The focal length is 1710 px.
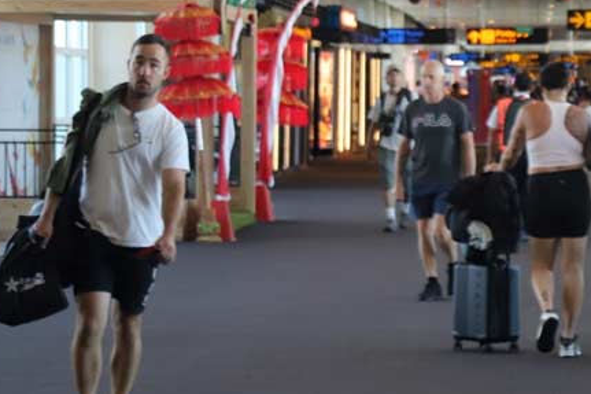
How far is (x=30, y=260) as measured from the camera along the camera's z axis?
6.85 meters

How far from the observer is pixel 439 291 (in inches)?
484

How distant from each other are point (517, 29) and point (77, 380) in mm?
54906

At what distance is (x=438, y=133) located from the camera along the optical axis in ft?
38.4

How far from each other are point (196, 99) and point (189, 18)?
2.72ft

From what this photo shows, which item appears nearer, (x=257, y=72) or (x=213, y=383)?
(x=213, y=383)

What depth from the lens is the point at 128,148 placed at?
690 centimetres

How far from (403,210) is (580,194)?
10911 mm

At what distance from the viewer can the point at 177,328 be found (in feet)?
35.3

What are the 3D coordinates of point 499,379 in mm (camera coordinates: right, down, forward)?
(1046, 933, 8745)

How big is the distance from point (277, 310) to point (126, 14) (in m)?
7.81

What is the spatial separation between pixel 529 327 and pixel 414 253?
5492 mm

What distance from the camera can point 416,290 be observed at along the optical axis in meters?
13.0

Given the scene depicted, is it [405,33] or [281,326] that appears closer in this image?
[281,326]

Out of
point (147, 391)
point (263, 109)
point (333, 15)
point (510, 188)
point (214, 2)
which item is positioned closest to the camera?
point (147, 391)

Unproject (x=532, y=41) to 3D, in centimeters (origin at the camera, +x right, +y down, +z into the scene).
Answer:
(844, -551, 6037)

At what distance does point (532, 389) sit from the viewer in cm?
843

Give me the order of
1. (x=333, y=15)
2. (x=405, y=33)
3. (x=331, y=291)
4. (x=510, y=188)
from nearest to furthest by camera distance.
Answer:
(x=510, y=188) → (x=331, y=291) → (x=333, y=15) → (x=405, y=33)

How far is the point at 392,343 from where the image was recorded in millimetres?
10045

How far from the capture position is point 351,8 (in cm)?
4842

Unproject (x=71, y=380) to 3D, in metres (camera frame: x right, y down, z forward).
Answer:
(-1.12, 0.92, 8.61)

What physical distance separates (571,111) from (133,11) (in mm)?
9451

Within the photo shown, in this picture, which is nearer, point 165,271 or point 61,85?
point 165,271
